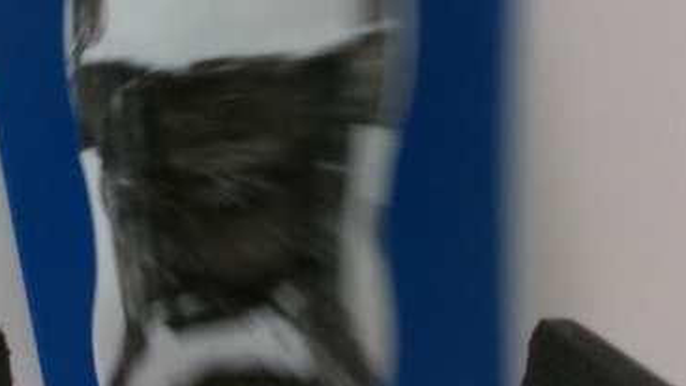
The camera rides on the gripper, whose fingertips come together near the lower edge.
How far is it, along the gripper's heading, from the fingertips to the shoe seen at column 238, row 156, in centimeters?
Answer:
Something like 1.6 cm.
